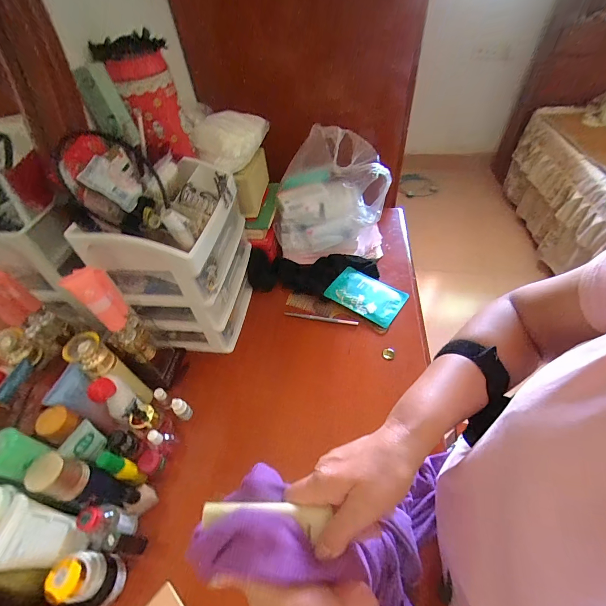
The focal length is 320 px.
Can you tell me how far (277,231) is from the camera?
2.305 ft

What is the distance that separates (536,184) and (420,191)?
0.653 metres

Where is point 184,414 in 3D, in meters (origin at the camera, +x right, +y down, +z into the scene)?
(-0.185, 0.175, 0.497)

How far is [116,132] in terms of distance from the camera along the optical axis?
49.4 cm

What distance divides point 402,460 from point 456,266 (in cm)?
208.3

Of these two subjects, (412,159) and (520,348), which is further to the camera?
(412,159)

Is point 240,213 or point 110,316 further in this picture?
point 240,213

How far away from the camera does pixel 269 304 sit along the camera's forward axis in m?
0.653

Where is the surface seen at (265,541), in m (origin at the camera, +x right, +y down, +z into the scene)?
(-0.028, 0.179, 0.238)

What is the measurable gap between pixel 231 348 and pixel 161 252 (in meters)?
0.235

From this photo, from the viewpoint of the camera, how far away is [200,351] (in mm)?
592

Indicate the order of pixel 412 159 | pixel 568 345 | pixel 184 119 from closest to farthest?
pixel 568 345
pixel 184 119
pixel 412 159

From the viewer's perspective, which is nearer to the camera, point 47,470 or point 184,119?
point 47,470

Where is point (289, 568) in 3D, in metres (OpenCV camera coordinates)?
(-0.010, 0.193, 0.229)

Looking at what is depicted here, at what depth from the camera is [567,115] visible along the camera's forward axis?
162.3 centimetres

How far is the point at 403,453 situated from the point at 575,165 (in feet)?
6.043

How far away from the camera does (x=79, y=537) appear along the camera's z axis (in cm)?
36.0

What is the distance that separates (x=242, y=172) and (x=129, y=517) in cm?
56.9

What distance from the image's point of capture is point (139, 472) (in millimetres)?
433

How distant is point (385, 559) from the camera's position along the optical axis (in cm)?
34.0

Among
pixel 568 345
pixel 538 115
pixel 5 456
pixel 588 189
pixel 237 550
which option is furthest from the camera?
pixel 538 115

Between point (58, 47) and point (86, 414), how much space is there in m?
0.467

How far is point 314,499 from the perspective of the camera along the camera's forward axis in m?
0.258
